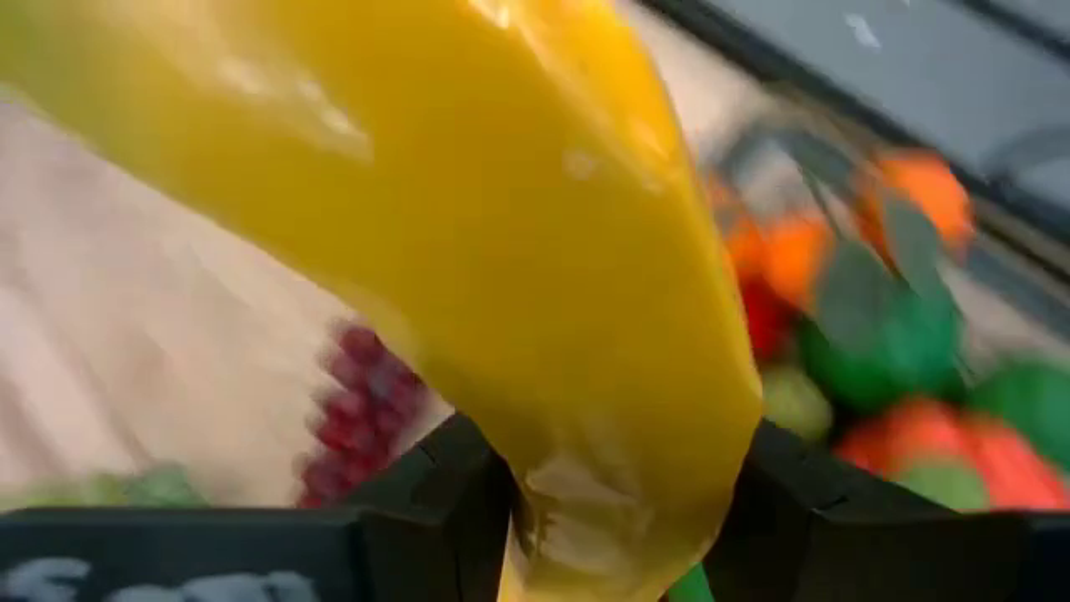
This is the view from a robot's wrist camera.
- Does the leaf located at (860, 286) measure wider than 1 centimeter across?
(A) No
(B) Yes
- B
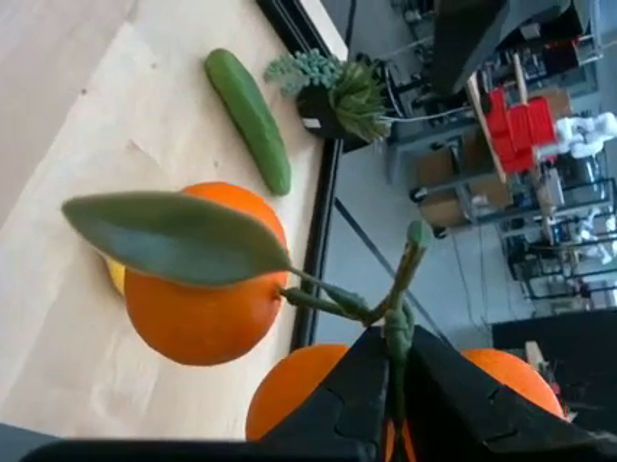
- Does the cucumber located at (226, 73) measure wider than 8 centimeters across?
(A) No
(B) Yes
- A
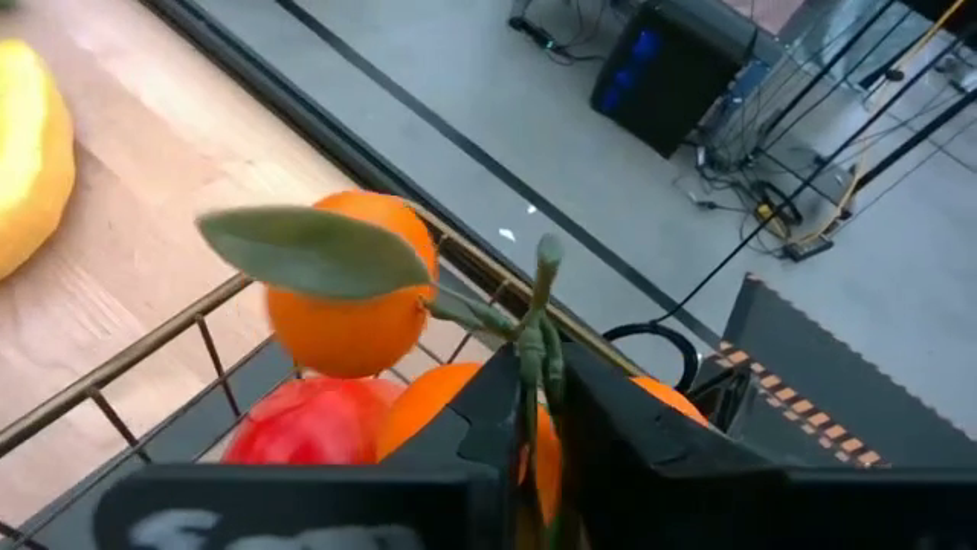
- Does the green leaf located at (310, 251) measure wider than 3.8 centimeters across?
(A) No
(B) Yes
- A
